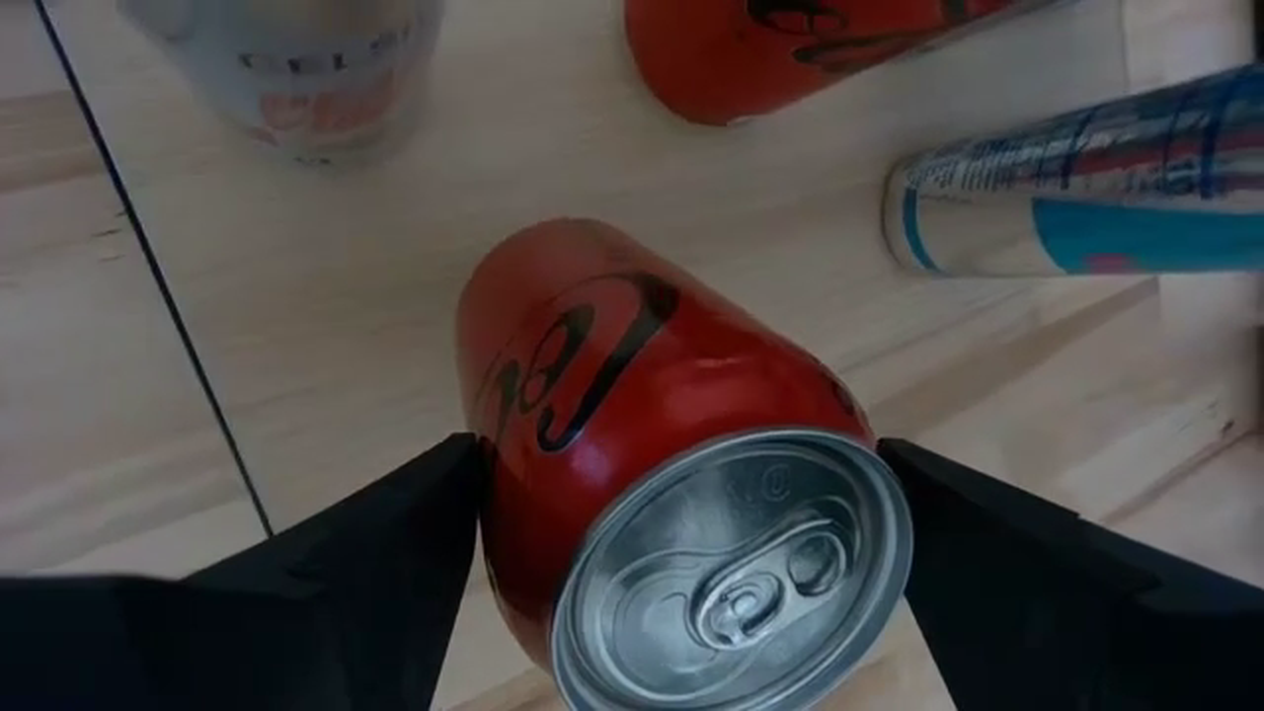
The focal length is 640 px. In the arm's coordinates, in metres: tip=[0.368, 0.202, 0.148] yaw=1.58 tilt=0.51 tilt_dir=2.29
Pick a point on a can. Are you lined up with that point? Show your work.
Can: at (700, 530)
Where the gripper would land: (696, 473)
Offset right in the image ≈ -0.011 m
Offset up in the image ≈ -0.003 m
Image right, in the arm's axes = (cos(yaw), sin(yaw)) = (cos(1.58), sin(1.58)) = (-0.009, 1.000)
Image up, in the arm's axes = (-sin(yaw), cos(yaw)) = (-1.000, -0.009)
Move = offset right × image right + offset up × image up = -0.011 × (-0.009, 1.000) + (-0.003) × (-1.000, -0.009) = (0.003, -0.011) m
Target = tip + move = (0.368, 0.202) + (0.003, -0.011) = (0.371, 0.191) m
Distance to move = √(0.003² + (-0.011)²) = 0.011 m
Lined up (within 0.02 m)? 0.011 < 0.02, so yes
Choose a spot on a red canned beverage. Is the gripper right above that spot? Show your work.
Red canned beverage: at (735, 56)
Where the gripper would land: (696, 473)
Offset right in the image ≈ 0.040 m
Offset up in the image ≈ 0.100 m
Image right, in the arm's axes = (cos(yaw), sin(yaw)) = (cos(1.58), sin(1.58)) = (-0.009, 1.000)
Image up, in the arm's axes = (-sin(yaw), cos(yaw)) = (-1.000, -0.009)
Move = offset right × image right + offset up × image up = 0.040 × (-0.009, 1.000) + 0.100 × (-1.000, -0.009) = (-0.100, 0.039) m
Target = tip + move = (0.368, 0.202) + (-0.100, 0.039) = (0.268, 0.241) m
Distance to move = √((-0.100)² + 0.039²) = 0.107 m
Lined up (within 0.02 m)? 0.107 ≥ 0.02, so no
